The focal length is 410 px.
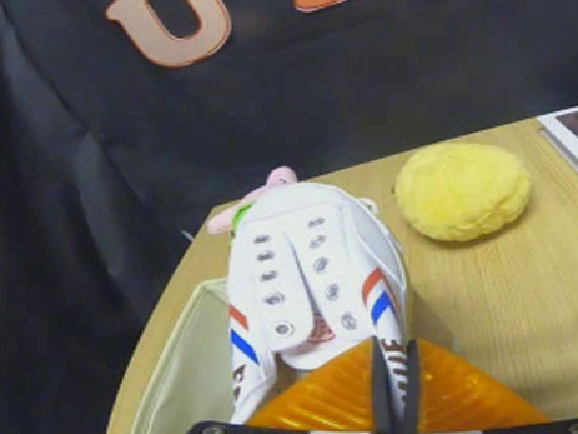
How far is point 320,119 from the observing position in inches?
33.72

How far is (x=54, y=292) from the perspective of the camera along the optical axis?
890 millimetres

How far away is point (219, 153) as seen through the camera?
965 millimetres

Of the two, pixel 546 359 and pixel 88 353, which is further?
pixel 88 353

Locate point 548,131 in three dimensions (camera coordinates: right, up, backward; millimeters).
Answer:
(412, 159, -550)

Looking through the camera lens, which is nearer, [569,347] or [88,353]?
[569,347]

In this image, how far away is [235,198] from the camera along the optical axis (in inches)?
40.89

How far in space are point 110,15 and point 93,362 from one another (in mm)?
947

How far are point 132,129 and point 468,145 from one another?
82.1 cm

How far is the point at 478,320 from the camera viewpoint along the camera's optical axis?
14.45 inches

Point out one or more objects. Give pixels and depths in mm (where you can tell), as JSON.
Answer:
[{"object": "fluffy yellow ball", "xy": [462, 191], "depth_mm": 411}, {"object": "white sneaker", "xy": [312, 285]}]

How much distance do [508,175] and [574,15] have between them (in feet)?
1.74

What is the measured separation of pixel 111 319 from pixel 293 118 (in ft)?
2.45

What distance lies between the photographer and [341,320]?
14.9cm

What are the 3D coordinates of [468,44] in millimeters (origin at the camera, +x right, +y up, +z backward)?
(332, 390, -675)

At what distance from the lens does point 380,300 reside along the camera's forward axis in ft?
0.49

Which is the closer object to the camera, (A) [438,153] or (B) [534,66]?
(A) [438,153]

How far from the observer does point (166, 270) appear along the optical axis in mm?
1120
